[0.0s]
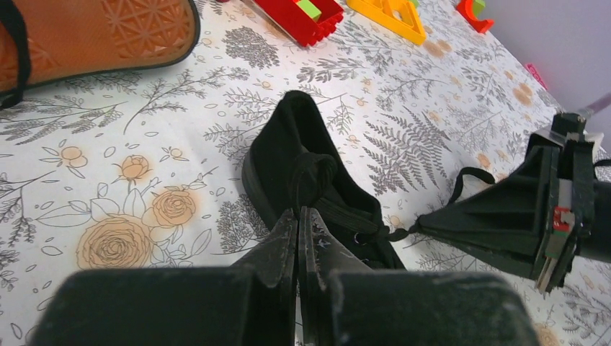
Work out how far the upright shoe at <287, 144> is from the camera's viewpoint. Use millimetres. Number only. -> 194
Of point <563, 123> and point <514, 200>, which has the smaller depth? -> point <514, 200>
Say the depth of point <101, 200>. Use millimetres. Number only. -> 193
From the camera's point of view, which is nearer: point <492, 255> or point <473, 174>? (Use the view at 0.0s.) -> point <492, 255>
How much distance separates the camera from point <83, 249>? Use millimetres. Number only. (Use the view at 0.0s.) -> 177
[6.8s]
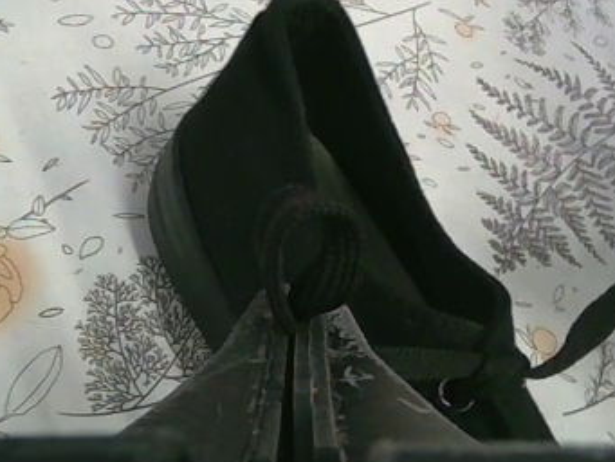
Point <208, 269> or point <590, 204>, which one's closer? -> point <208, 269>
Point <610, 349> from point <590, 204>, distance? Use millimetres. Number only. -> 62
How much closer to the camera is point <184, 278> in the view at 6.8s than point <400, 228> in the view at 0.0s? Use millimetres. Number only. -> 65
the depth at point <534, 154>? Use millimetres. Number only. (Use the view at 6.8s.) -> 309
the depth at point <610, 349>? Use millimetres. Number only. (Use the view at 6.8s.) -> 276
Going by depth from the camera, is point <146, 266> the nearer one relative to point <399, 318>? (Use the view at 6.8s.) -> No.
